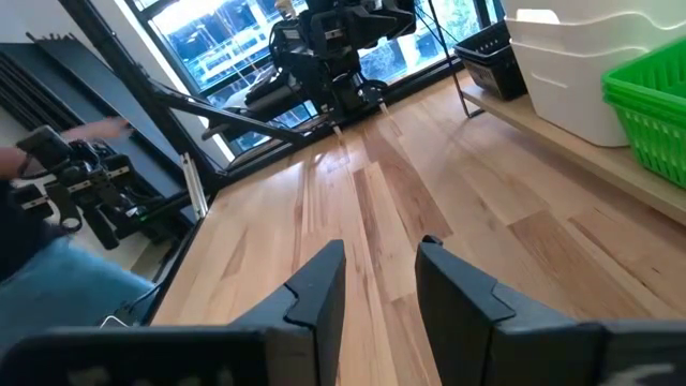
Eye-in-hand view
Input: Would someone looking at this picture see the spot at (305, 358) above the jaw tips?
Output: nope
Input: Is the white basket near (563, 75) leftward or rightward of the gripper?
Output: right
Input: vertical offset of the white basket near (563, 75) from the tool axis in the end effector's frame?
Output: up: 4.7 cm
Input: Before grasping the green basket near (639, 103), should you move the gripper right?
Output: yep
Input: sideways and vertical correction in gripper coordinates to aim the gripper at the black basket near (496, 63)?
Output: right: 15.1 cm, up: 5.6 cm
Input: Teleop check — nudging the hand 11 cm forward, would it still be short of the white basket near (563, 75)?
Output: yep
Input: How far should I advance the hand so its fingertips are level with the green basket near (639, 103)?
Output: 11.1 cm
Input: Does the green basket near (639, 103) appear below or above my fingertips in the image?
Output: above
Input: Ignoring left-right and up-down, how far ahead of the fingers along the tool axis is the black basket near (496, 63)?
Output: 31.4 cm
